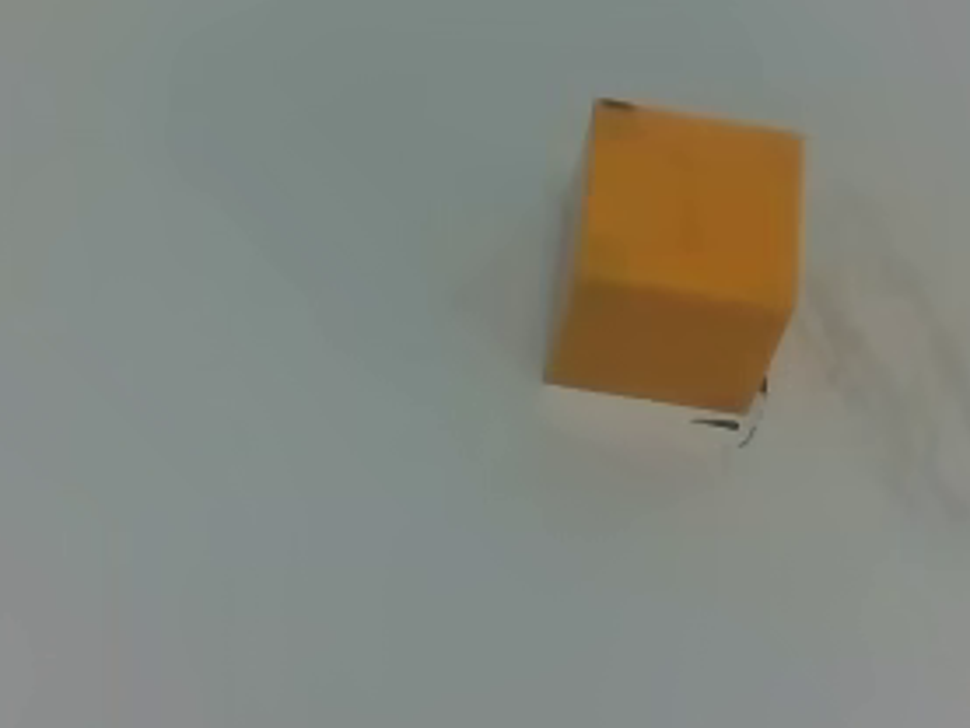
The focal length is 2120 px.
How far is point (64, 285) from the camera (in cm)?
41.2
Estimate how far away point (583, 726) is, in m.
0.373
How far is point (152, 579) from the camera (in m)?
0.381
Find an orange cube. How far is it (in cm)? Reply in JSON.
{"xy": [681, 285], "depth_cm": 36.5}
